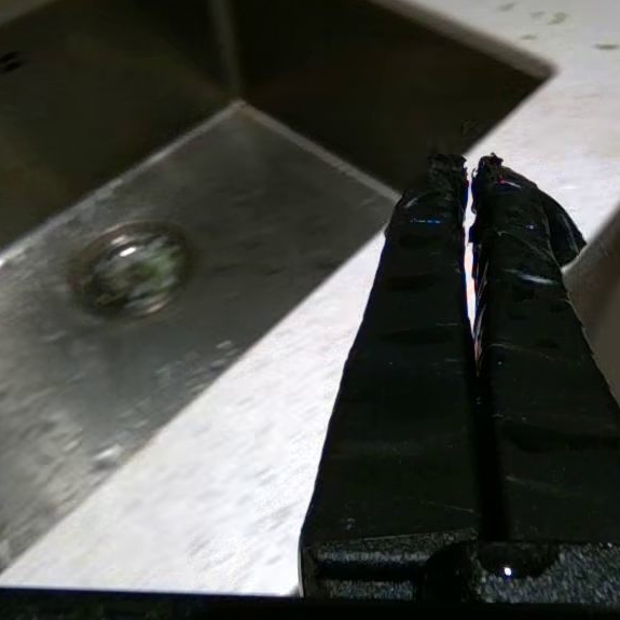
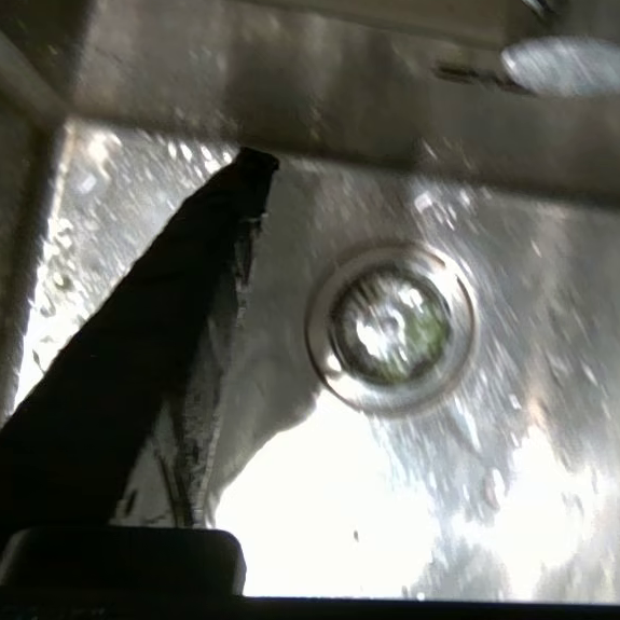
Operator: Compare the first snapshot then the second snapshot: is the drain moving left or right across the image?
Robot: right
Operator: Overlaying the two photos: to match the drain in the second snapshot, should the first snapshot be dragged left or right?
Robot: right
